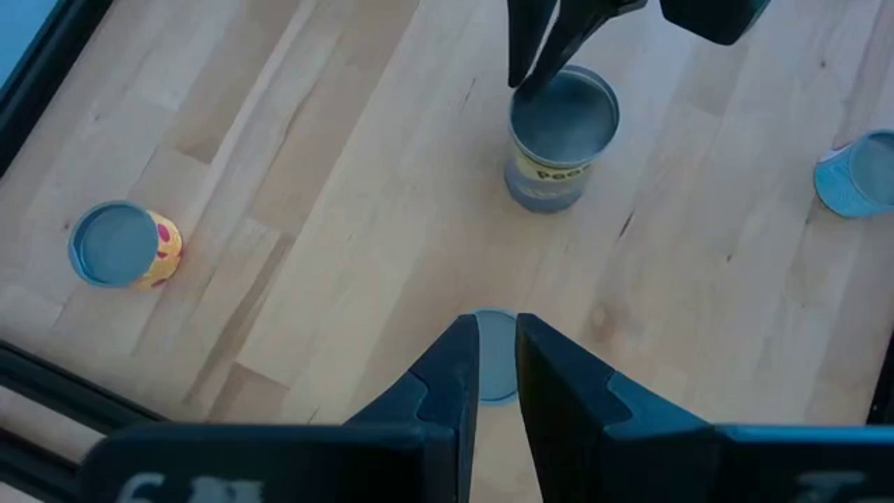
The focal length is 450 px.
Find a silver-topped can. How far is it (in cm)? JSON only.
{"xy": [563, 120], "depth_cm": 28.0}
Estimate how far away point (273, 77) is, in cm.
38.3
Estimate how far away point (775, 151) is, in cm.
38.4
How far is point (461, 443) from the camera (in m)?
0.064
